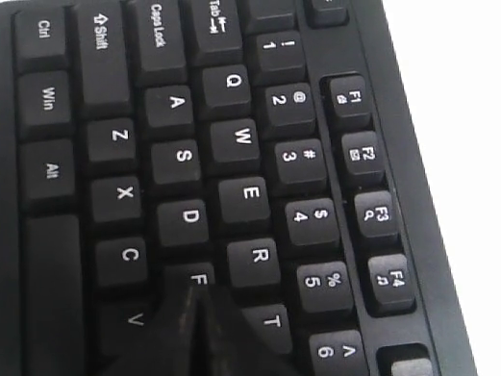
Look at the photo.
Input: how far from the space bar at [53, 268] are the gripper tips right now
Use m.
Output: ~0.048 metres
